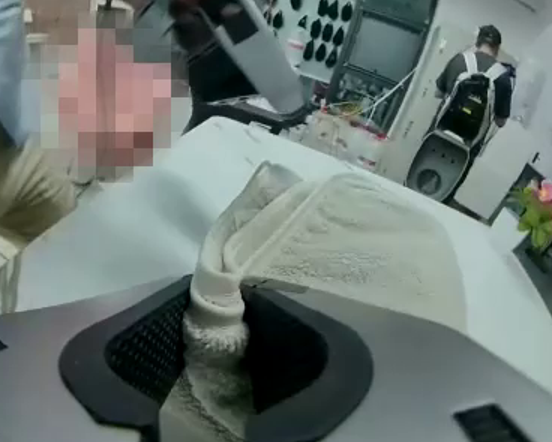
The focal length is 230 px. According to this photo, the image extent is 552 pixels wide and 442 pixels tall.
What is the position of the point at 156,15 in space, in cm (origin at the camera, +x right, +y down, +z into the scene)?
(-7.9, -14.5, 10.3)

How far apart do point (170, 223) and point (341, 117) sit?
2761 millimetres

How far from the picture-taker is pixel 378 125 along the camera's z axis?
2.739 metres

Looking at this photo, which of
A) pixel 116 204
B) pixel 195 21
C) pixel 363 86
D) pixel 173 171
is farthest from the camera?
pixel 363 86

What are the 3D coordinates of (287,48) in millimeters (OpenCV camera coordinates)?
(233, -2021, 2244)

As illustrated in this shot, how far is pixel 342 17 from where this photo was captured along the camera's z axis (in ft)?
7.288

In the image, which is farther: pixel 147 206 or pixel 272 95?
pixel 147 206

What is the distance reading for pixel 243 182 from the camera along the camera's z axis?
25.9cm

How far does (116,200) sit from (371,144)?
8.798 ft

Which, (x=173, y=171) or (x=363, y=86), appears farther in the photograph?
(x=363, y=86)

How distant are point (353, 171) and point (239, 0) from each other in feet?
1.126

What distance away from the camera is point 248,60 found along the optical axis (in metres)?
0.116

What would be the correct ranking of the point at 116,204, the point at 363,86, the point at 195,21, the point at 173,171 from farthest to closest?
the point at 363,86 > the point at 173,171 > the point at 116,204 > the point at 195,21

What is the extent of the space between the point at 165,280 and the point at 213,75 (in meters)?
0.170

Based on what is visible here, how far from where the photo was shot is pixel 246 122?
61.1 cm

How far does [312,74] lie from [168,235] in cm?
327.2

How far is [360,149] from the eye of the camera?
2488mm

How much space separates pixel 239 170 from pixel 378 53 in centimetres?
318.0

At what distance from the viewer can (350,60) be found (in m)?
2.488

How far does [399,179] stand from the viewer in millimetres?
2473

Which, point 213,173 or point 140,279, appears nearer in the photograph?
point 140,279

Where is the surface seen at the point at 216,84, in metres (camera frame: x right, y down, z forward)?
(-0.048, -0.118, 0.168)

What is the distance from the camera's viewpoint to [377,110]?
2658 millimetres
